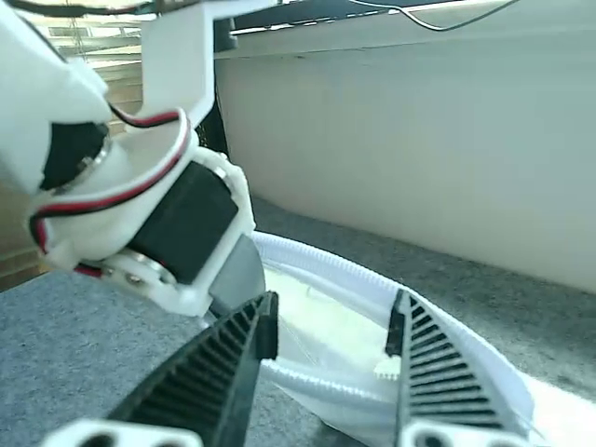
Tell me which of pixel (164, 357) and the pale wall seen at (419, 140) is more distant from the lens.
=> pale wall seen at (419, 140)
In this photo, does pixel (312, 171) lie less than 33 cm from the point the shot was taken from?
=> nope
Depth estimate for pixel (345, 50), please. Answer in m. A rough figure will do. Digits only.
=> 0.49
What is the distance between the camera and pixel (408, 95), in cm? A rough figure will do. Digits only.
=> 46
